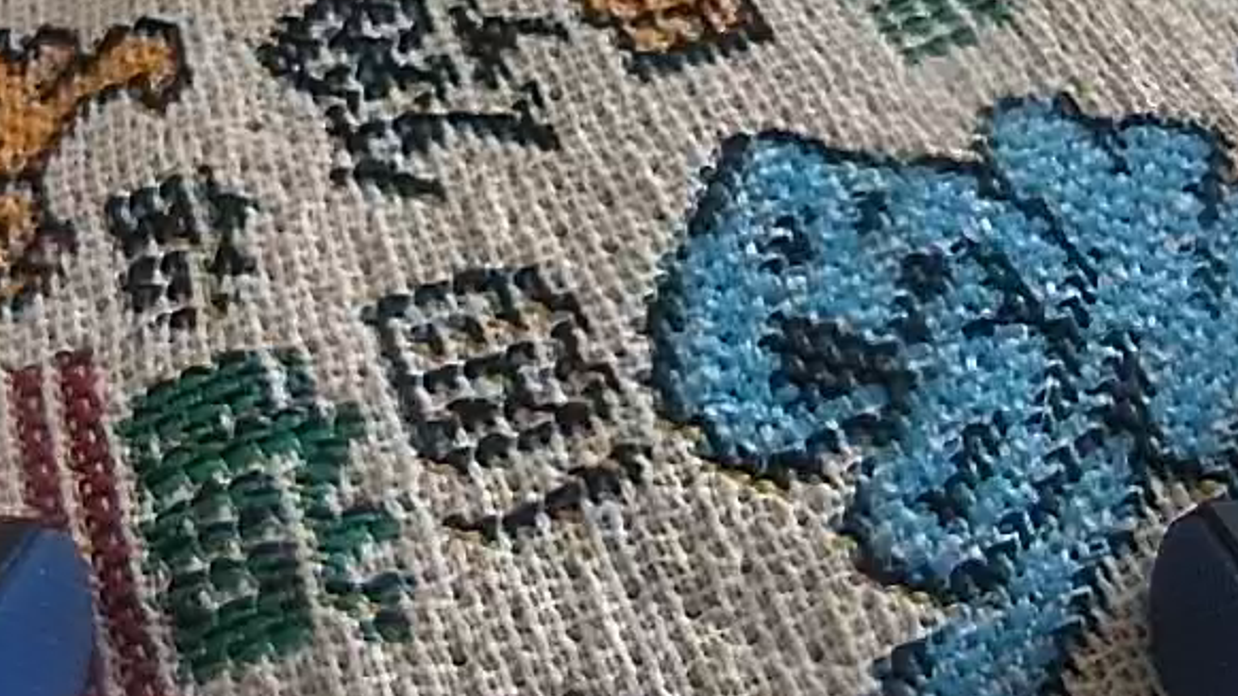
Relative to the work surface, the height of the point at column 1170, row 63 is 0.0 inches.
